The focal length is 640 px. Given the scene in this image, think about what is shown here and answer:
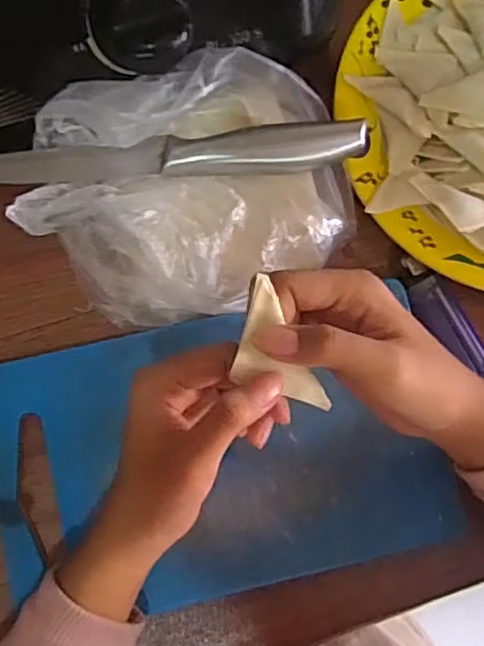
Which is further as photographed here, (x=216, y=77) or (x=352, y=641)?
(x=352, y=641)

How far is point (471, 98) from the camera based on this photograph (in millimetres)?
365

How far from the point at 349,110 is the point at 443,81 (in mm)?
54

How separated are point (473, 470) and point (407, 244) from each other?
13.1 cm

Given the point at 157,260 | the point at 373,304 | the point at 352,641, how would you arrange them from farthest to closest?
the point at 352,641
the point at 157,260
the point at 373,304

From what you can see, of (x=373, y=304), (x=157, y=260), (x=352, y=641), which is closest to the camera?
(x=373, y=304)

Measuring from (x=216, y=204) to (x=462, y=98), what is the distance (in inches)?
6.07

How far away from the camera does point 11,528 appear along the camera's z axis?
0.329 metres

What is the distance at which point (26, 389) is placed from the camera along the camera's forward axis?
346mm

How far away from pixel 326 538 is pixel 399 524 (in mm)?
42

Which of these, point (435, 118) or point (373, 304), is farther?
point (435, 118)

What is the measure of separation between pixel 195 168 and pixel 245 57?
6.1 cm

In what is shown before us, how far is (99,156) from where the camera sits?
1.160 feet

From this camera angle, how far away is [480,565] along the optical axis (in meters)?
0.342

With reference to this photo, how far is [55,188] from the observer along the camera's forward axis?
0.340m

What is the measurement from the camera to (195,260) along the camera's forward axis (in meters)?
0.310

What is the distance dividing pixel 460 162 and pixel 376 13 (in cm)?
10.8

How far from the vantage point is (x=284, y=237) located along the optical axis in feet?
1.110

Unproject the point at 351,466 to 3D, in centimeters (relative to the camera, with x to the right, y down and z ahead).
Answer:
(5.9, 7.8, 34.1)

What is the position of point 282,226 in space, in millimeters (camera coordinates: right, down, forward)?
(21, -50, 338)

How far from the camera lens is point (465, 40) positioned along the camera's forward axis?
0.377 meters

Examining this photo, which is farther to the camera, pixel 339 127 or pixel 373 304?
pixel 339 127

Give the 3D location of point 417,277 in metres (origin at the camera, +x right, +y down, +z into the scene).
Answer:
(0.100, -0.025, 0.368)
